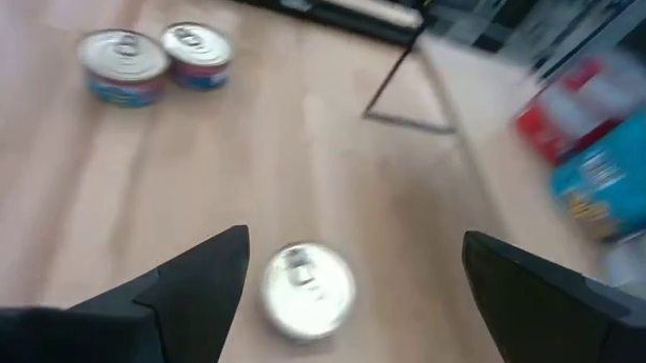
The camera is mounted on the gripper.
1. camera to the spot at <261, 213> distance pls
Report lengths in centimetres. Answer in JSON.
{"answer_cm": 36.7}
2. Is the distance from the camera to the spot at <572, 298> greater than the distance to the spot at <435, 179>? Answer in JSON.
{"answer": false}
3. How do the spot at <111, 192> and the spot at <304, 154> compare, which is closer to the camera? Answer in JSON.
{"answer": "spot at <111, 192>"}
4. How far back from the lens is the spot at <610, 81>? Report lengths in centimetres. Answer in JSON.
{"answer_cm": 29.1}
5. how far away is the spot at <304, 154> from the spot at <111, 192>
Report lengths in centimetres. Answer in JSON.
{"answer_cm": 21.6}
6. How distant is the spot at <572, 298> from the spot at <261, 213>? Report lengths in centimetres. Answer in JSON.
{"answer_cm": 32.3}
7. Find the depth of the spot at <472, 127>. Report lengths in centimetres. Answer in JSON.
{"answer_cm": 33.9}
